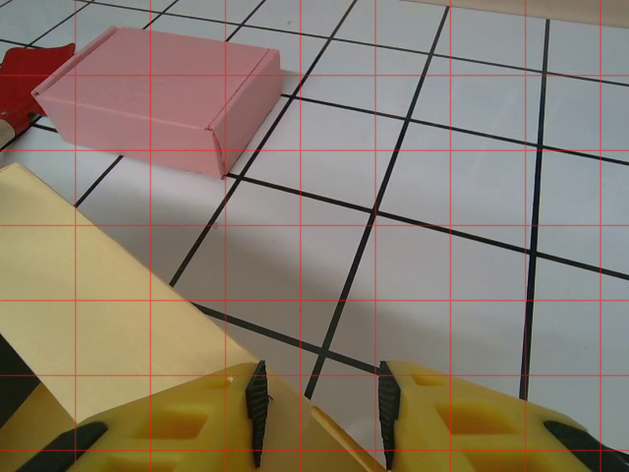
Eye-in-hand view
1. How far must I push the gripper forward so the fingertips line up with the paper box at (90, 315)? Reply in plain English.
About 0.8 in.
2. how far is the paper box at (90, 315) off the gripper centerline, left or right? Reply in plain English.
2.6 in left, roughly.
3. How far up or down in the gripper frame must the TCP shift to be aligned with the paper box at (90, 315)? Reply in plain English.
Move 0.2 in up.
